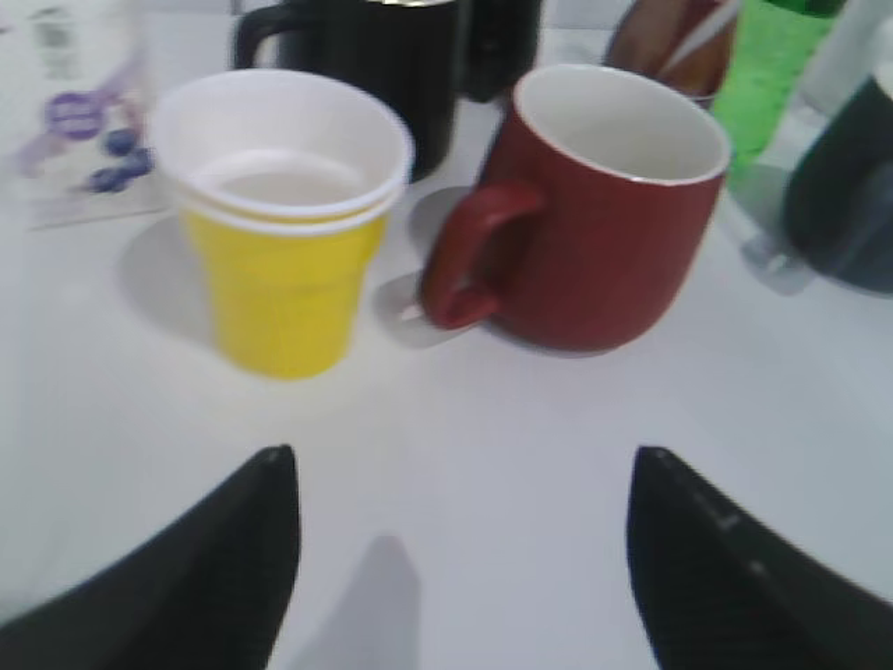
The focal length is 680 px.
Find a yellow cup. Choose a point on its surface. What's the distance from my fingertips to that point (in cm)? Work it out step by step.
Where the fingertips would meet: at (462, 514), depth ≈ 12.0 cm
Yellow cup: at (282, 225), depth ≈ 17.9 cm
Forward = object depth - fingertip depth = 17.9 - 12.0 = 5.9 cm
Right of the fingertips ≈ -4.5 cm
Down from the fingertips ≈ -5.8 cm
Straight-line distance = √(forward² + right² + down²) = √(5.9² + (-4.5)² + (-5.8)²) = 9.4 cm
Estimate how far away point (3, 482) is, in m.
0.20
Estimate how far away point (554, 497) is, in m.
0.22
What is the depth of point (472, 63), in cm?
38.6
